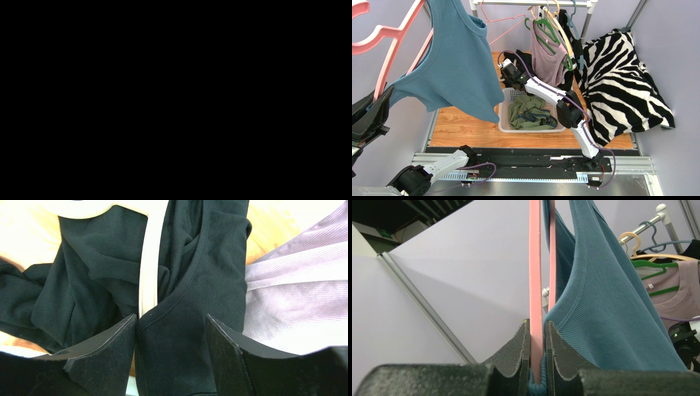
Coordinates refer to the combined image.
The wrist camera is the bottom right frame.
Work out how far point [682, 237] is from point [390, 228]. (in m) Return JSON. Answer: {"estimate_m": 4.153}
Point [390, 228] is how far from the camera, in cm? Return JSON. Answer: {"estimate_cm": 370.3}
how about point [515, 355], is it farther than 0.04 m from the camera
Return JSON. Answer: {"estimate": true}
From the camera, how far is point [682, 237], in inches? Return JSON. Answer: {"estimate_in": 38.5}
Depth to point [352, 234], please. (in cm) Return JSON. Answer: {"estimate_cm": 134.9}
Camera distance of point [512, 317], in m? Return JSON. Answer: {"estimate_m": 0.912}
